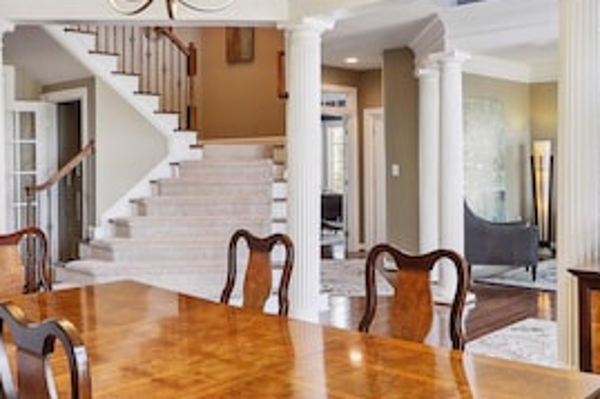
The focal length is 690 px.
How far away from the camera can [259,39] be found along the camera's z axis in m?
8.44

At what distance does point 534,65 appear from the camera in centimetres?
904

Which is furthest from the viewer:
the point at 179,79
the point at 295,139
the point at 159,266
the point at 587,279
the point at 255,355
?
the point at 179,79

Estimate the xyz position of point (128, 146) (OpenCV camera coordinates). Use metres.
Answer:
(-1.72, -0.55, 7.00)

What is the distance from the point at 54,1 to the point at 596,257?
3.64 meters

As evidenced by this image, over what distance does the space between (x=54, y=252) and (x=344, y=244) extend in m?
3.63

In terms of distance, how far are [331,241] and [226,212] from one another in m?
2.86

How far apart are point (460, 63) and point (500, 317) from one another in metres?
2.39

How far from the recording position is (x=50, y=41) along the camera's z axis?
696 centimetres

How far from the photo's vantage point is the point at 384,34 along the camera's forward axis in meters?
6.84

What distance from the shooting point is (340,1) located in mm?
4216

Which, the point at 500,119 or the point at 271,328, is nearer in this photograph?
the point at 271,328

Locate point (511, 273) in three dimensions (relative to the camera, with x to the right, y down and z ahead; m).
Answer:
(2.42, 0.83, 7.79)

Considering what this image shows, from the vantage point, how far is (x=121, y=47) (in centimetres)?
698

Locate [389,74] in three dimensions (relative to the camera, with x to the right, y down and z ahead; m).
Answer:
(1.02, -1.43, 7.68)

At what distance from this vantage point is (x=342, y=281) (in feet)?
23.7

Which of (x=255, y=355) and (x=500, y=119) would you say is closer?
(x=255, y=355)

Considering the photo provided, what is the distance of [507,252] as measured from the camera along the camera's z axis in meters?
6.97

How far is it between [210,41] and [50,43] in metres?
2.29

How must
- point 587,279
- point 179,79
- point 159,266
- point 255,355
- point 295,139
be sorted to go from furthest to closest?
point 179,79 > point 159,266 > point 295,139 > point 587,279 > point 255,355

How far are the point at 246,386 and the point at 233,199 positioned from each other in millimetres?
4750

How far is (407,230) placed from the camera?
7.65m

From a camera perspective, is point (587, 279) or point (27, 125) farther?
point (27, 125)
